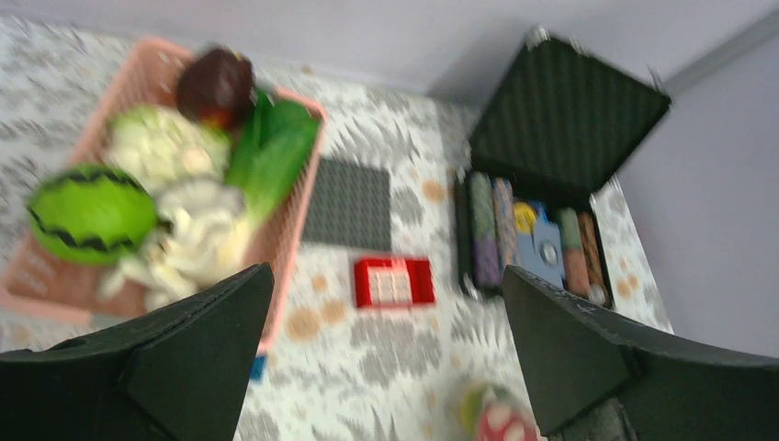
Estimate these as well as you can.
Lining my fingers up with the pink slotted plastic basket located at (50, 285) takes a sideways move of 300 millimetres to the left.
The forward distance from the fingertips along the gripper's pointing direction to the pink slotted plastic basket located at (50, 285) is 99 millimetres.
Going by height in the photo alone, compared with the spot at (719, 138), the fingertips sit lower.
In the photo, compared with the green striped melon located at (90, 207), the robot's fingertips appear lower.
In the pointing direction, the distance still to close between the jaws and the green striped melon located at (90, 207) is 109 millimetres.
